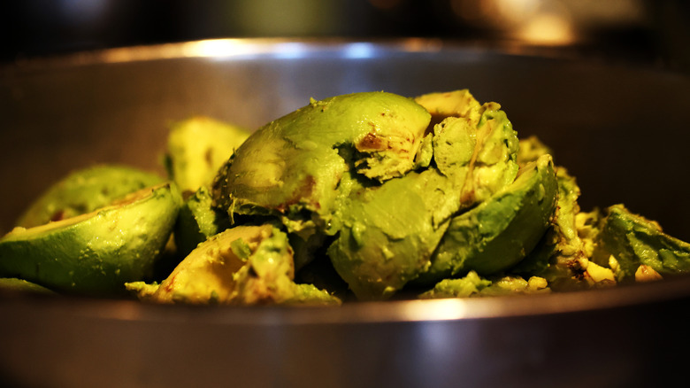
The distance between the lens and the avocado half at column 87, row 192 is 37.4 centimetres.
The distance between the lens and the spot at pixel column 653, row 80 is 42.3 centimetres.
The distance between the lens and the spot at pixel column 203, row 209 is 30.4 centimetres.
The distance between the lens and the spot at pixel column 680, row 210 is 35.6 centimetres.
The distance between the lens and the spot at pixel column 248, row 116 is 46.7 centimetres.
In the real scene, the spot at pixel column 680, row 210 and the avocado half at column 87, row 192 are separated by 23.4 centimetres, point to point.
